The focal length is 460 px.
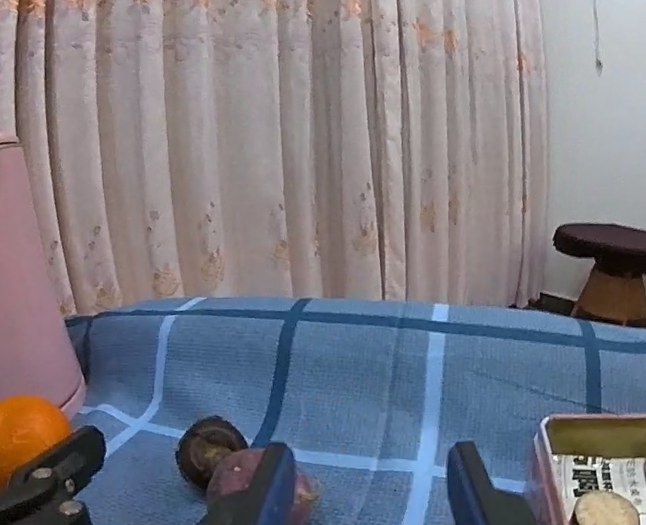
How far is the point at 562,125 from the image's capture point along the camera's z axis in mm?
2201

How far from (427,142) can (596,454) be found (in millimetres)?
1517

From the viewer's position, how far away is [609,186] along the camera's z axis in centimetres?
208.9

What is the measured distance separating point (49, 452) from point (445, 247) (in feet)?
5.613

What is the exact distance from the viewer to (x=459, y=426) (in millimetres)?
258

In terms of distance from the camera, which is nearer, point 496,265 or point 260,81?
point 260,81

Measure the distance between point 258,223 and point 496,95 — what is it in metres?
1.331

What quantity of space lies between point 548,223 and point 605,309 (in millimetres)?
764

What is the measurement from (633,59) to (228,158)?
2.076 meters

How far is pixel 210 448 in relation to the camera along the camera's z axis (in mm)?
235

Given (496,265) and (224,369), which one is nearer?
(224,369)

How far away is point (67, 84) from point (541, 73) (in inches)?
84.33

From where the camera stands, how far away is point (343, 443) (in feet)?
0.865

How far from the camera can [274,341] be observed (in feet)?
1.056

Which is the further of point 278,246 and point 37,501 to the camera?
point 278,246

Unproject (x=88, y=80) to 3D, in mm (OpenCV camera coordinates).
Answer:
(-495, -399, 832)

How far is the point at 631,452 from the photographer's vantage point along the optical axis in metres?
0.200

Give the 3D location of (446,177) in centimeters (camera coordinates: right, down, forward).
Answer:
(45.4, -33.0, 167.6)

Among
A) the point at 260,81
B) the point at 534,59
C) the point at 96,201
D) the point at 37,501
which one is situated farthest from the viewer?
the point at 534,59

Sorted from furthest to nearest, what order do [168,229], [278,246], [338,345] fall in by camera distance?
[278,246]
[168,229]
[338,345]

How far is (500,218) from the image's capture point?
2.029 meters

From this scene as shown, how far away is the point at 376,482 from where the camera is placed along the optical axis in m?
0.230

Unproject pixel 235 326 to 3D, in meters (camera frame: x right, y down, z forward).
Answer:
(-0.065, 0.046, 0.338)
